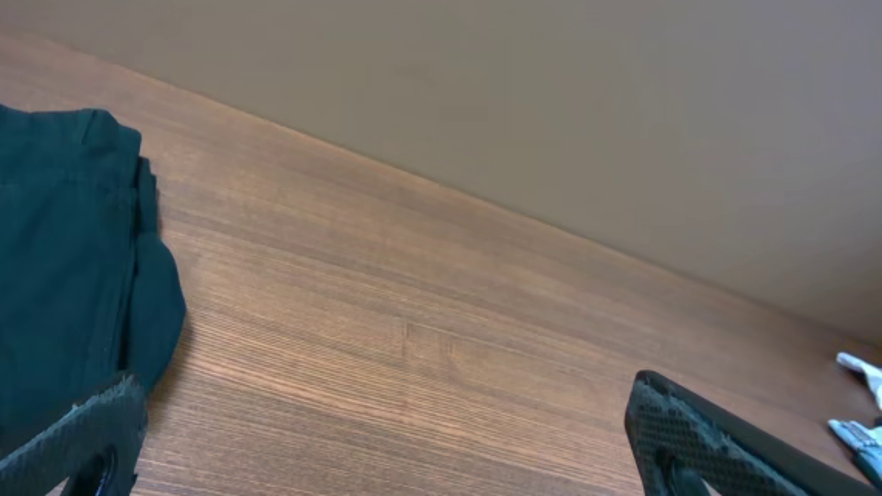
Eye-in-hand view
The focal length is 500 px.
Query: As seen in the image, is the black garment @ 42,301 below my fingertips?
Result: No.
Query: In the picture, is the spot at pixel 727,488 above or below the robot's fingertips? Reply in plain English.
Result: The spot at pixel 727,488 appears below the robot's fingertips in the picture.
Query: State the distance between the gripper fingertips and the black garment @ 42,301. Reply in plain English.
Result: The fingertips are 21.7 centimetres from the black garment @ 42,301.
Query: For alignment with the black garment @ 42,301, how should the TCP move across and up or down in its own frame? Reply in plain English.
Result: To line the gripper up with the black garment @ 42,301 in its own frame, it should move 16.5 centimetres to the left and 6.6 centimetres down.
